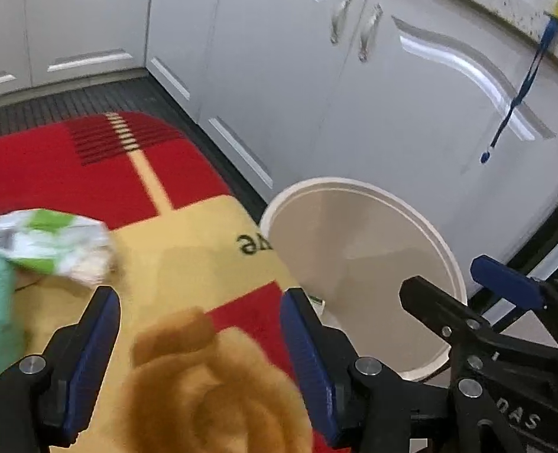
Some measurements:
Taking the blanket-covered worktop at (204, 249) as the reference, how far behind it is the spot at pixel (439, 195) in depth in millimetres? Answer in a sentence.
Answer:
The spot at pixel (439, 195) is farther by 318 millimetres.
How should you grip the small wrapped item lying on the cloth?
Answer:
Gently, without crushing it.
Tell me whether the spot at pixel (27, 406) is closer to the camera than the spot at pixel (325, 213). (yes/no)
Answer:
Yes.
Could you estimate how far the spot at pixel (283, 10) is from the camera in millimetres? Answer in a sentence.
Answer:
That's 674 millimetres.
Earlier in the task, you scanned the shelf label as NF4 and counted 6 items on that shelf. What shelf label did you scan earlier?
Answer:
The shelf label I scanned was NF4.
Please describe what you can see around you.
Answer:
A surface covered with a red and yellow patterned cloth is in front of me, with a green and white item and part of something green at the left. A round, pale container is beyond my dark gripper fingers on the right. White cabinet-like panels are in the background, and a thin blue cord hangs at the upper right.
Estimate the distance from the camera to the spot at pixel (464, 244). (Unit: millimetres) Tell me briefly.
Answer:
550 millimetres.
